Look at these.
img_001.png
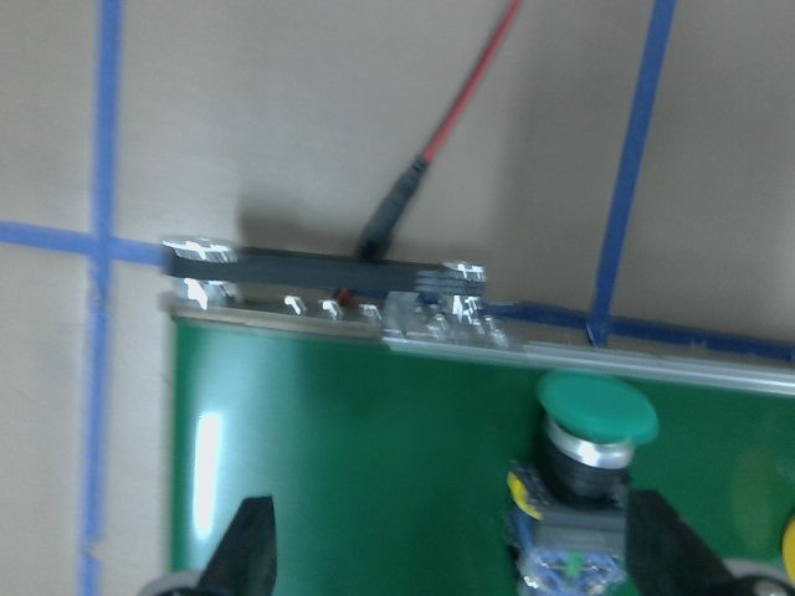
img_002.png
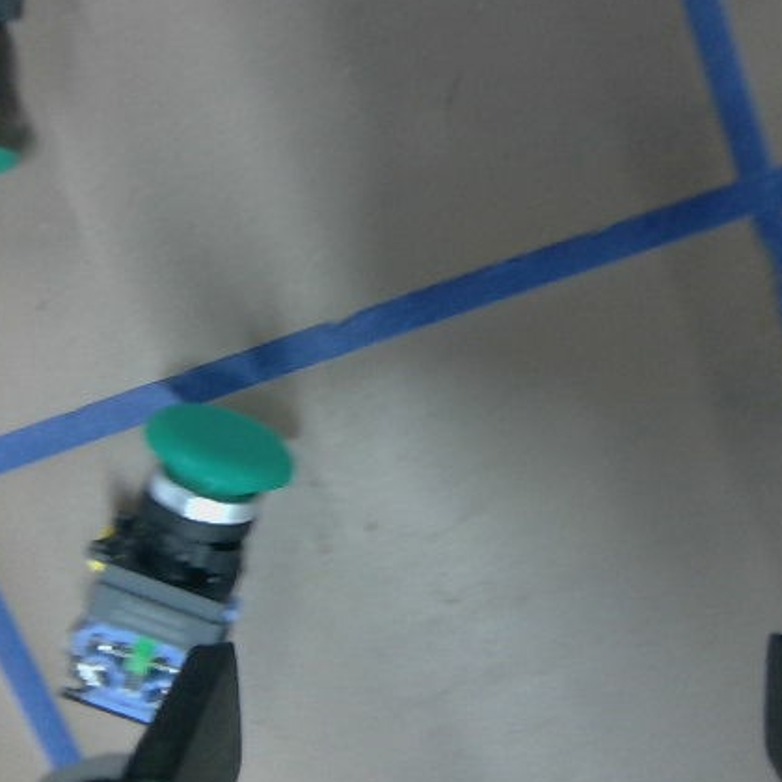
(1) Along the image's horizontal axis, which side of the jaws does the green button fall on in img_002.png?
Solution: left
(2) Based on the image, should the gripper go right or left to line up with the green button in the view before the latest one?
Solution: right
